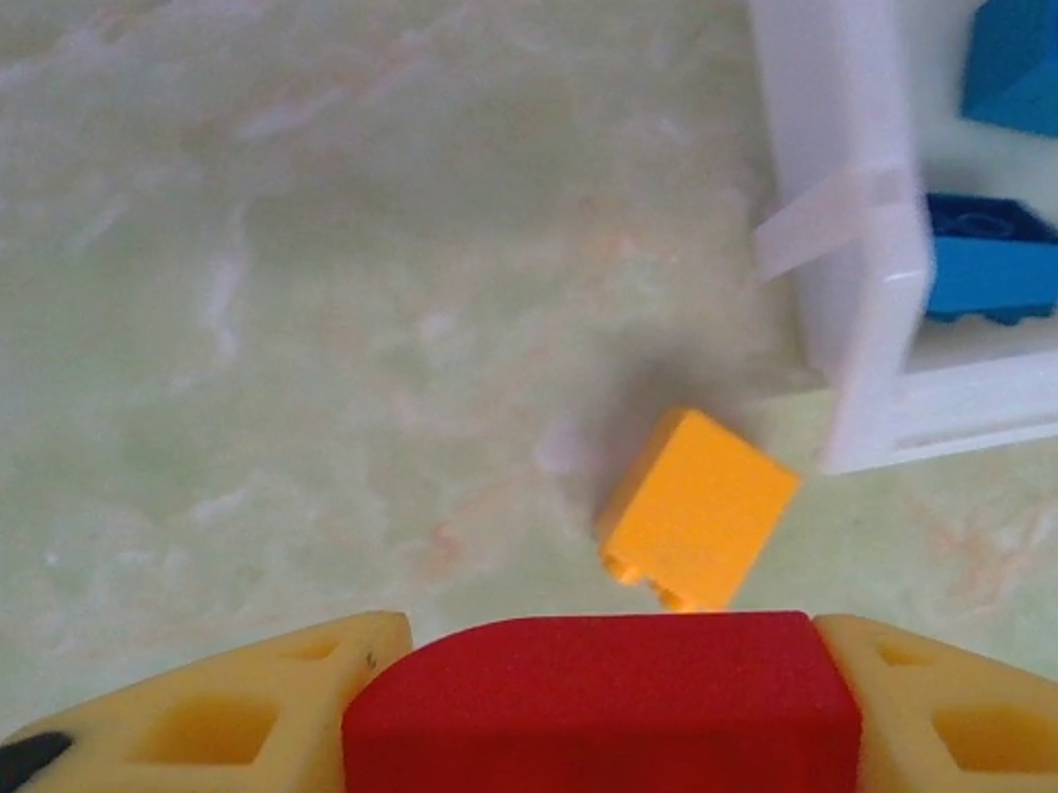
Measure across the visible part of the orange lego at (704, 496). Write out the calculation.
Physical size: about 4.0 cm
Endpoints: (649, 586), (742, 435)
Apparent size = sqrt((742 - 649)^2 + (586 - 435)^2) = 177 px
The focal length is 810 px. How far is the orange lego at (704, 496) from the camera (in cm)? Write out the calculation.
Distance from the camera = focal length * physical size / apparent size = 810 * 4.0 / 177 = 18.3 cm
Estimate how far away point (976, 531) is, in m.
0.22
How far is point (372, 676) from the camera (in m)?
0.08
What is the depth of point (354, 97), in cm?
21.6
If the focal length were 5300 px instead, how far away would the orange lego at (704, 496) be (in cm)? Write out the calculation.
Distance from the camera = focal length * physical size / apparent size = 5300 * 4.0 / 177 = 119.8 cm
